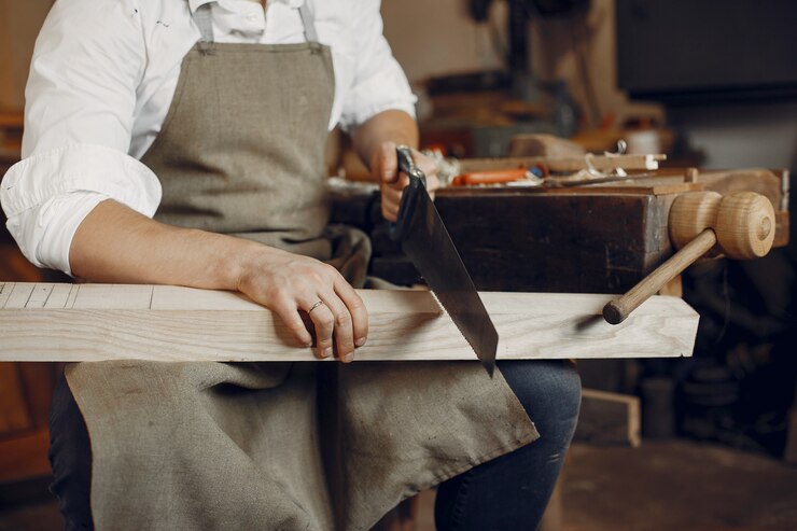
Input: Need the farther of the surface at (751, 180) and the surface at (148, 240) from the camera.
Output: the surface at (751, 180)
Input: Estimate the camera's range to the hand saw near (441, 263).
Output: 2.08 meters
Input: depth of the workbench near (563, 231)
Output: 2.34 meters
Input: I want to know how far the surface at (43, 171) is from the camera.
Output: 2.24 meters
